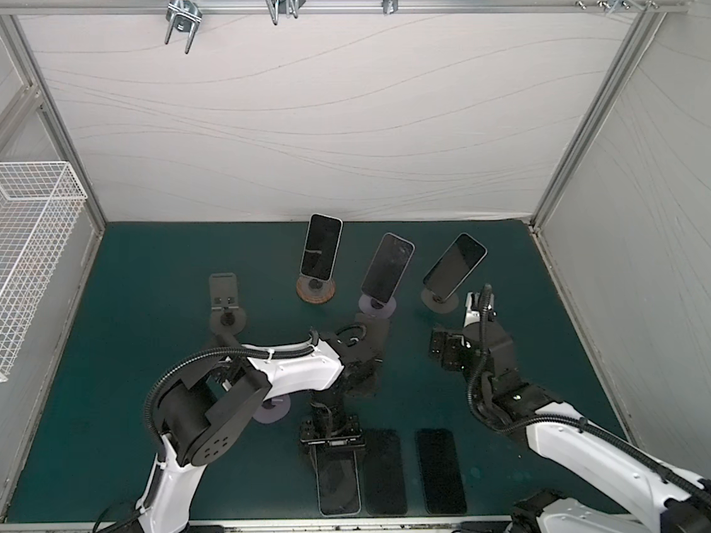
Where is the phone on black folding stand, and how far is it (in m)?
(443, 486), 0.816 m
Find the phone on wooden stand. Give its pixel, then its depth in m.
(327, 229), 1.008 m
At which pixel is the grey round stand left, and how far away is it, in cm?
(227, 319), 105.8 cm
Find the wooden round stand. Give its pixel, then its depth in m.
(314, 292), 1.101 m
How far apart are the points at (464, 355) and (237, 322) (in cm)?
53.1
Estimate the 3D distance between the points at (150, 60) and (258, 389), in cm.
74.4
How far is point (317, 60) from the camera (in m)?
0.927
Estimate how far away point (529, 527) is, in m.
0.662
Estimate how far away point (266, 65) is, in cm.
94.5
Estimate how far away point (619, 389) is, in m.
0.989
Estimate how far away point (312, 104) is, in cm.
101.0
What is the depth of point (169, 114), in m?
1.035
